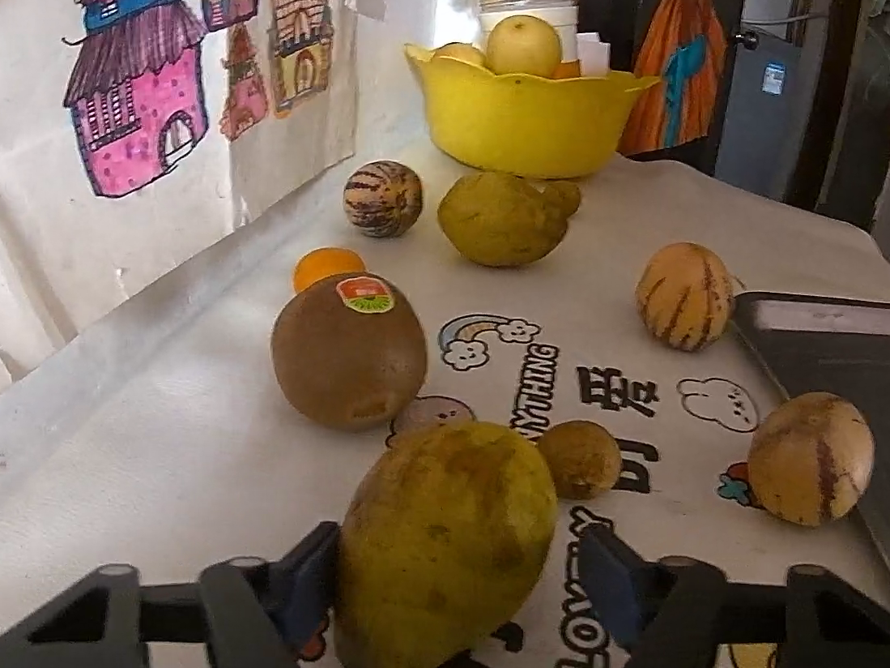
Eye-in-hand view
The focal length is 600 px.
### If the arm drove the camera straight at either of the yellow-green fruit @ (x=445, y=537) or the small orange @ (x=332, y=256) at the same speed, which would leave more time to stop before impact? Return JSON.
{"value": "the small orange"}

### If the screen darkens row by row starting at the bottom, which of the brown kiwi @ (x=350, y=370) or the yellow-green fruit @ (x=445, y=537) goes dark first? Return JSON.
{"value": "the yellow-green fruit"}

